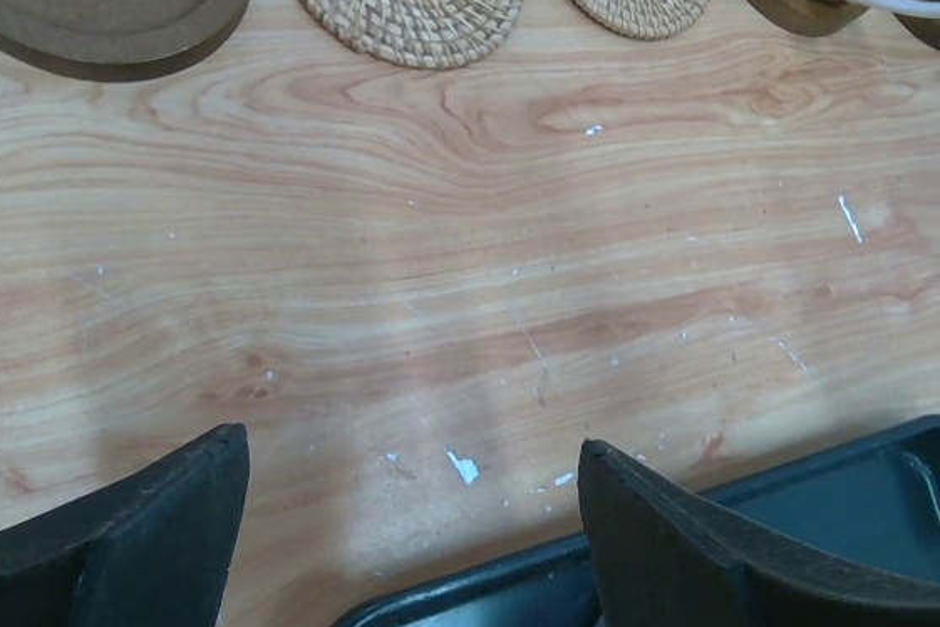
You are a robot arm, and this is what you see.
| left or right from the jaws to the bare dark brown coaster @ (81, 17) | left |
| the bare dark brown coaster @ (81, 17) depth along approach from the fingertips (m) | 0.138 |
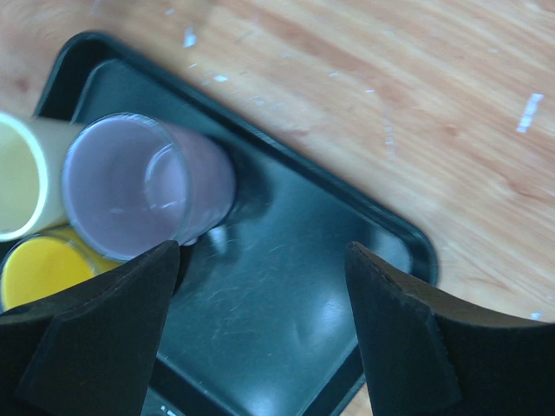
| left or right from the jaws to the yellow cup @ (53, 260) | left |
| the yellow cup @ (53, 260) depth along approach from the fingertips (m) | 0.048 |
